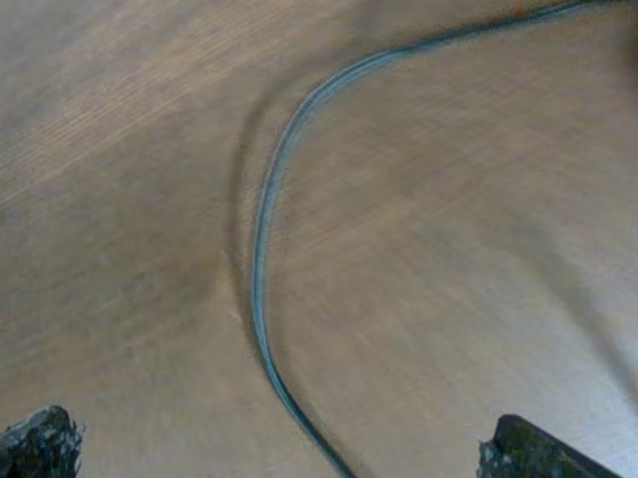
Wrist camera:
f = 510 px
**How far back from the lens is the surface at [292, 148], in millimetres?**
Estimated at 238 millimetres.

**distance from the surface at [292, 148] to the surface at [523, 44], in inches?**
They're about 4.4 inches apart.

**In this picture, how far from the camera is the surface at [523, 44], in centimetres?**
I'd say 23.0 centimetres.

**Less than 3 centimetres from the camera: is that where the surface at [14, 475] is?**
No

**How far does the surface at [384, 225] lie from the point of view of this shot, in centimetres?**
22.6 centimetres or so.

